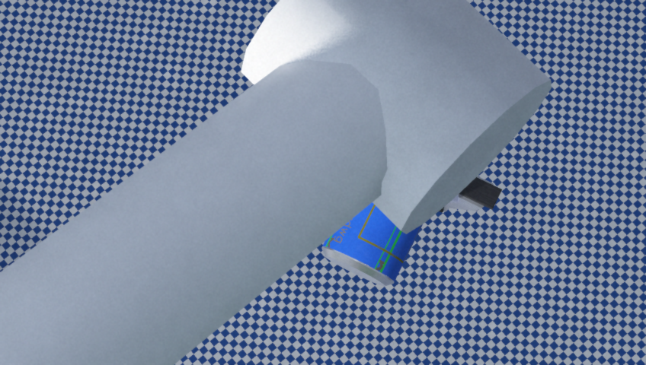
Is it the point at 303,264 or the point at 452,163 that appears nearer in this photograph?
the point at 452,163

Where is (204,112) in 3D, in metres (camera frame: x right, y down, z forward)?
(-0.170, -0.101, 2.125)

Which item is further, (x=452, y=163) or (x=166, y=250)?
(x=452, y=163)

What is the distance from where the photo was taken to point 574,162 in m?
2.107

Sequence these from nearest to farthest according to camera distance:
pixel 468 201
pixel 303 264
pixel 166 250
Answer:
1. pixel 166 250
2. pixel 468 201
3. pixel 303 264

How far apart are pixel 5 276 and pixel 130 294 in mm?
53

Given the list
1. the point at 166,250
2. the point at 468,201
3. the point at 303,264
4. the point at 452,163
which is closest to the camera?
the point at 166,250

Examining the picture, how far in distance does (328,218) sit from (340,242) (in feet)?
1.036

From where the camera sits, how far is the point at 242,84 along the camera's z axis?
213.7 cm

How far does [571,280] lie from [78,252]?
153.3 cm

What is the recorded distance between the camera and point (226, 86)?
213.6cm

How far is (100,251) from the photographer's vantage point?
23.52 inches

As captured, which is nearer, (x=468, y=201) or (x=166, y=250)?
(x=166, y=250)

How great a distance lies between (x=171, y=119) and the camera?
2122 mm

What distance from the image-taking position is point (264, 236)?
2.041 ft

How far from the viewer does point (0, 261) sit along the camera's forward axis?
6.777ft

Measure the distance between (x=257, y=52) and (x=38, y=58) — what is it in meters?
1.524

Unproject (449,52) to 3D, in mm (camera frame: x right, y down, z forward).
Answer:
(56, -57, 651)

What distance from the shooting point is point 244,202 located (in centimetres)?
61.8

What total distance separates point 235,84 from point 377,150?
1.499 m

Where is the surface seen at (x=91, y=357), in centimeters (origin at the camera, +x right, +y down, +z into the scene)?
(-9.1, 6.9, 58.4)

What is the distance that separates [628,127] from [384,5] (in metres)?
1.522

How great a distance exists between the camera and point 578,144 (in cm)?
211.4
